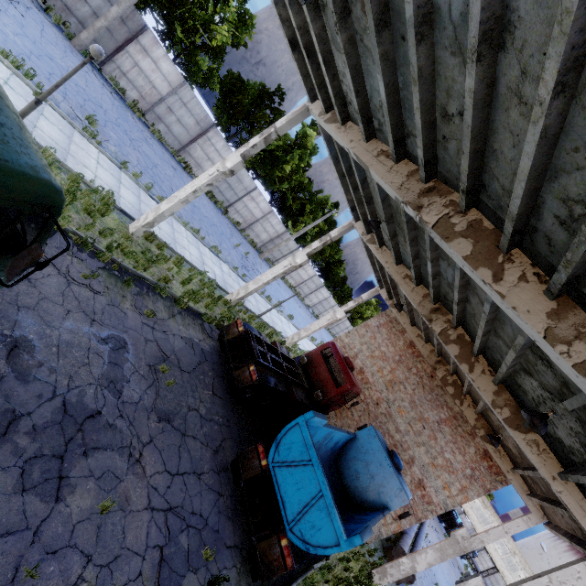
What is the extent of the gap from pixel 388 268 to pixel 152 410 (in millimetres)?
9933

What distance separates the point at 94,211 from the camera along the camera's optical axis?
29.7ft

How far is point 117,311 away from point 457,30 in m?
9.01

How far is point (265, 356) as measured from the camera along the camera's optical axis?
11.8 metres

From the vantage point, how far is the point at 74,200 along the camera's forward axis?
842 cm

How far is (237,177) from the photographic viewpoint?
24.6 metres

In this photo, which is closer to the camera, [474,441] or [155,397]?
[155,397]

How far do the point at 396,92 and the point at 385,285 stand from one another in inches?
508

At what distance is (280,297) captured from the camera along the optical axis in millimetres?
28922

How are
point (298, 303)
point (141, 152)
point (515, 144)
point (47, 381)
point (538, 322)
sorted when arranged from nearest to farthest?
point (515, 144) → point (538, 322) → point (47, 381) → point (141, 152) → point (298, 303)

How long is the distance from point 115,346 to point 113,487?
3138 millimetres

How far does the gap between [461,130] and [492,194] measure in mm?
1172

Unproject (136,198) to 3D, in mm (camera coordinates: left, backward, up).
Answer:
(6731, -12633, 4086)

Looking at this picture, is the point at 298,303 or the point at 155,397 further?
the point at 298,303

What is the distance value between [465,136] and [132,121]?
19373 mm

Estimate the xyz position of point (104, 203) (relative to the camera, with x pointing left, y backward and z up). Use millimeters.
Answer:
(6412, -9984, 3042)

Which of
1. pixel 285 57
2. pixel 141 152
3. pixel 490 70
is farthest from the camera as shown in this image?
pixel 285 57

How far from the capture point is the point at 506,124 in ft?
12.6

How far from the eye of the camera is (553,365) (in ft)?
18.8

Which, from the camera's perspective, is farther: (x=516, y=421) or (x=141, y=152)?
(x=141, y=152)

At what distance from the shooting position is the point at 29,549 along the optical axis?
407 cm

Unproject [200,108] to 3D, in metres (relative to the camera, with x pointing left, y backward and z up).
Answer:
(6.31, -20.09, 12.65)

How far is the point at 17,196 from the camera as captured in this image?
2596mm
